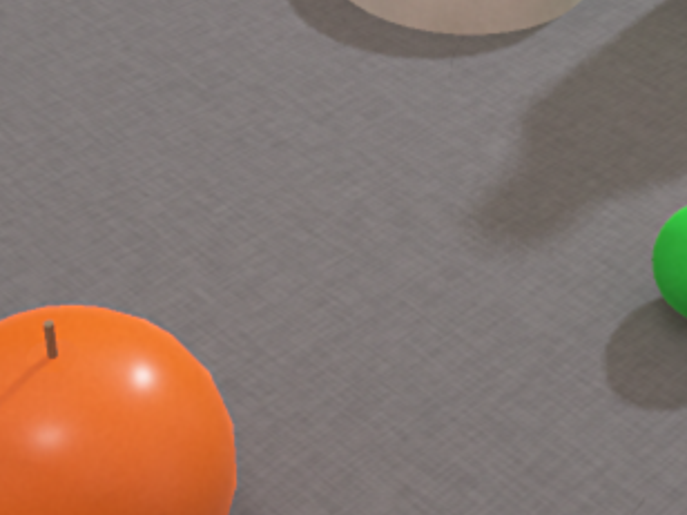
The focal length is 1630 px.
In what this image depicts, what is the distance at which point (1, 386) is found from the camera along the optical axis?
39.4cm

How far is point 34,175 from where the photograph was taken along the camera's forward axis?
1.931 ft

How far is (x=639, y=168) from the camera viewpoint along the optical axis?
592mm

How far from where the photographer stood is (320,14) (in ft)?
2.22

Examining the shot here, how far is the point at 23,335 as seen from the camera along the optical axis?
0.41m

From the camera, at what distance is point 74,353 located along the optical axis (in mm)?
400
